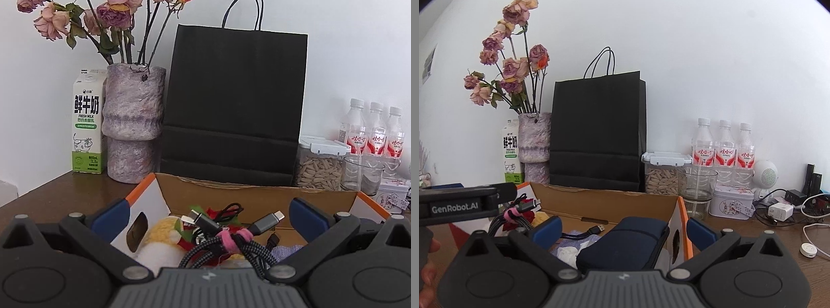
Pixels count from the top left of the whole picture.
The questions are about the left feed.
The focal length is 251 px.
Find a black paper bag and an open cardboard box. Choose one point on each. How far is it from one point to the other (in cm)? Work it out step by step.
Black paper bag: pixel (235, 101), depth ≈ 45.1 cm
Open cardboard box: pixel (256, 198), depth ≈ 35.6 cm
Gap in the image plane ≈ 15.7 cm
Depth gap = 45.1 - 35.6 = 9.5 cm
Distance = √(gap in the image plane² + depth gap²) = √(15.7² + 9.5²) = 18.4 cm
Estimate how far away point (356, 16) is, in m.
0.493
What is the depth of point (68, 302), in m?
0.041
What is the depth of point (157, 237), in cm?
22.6
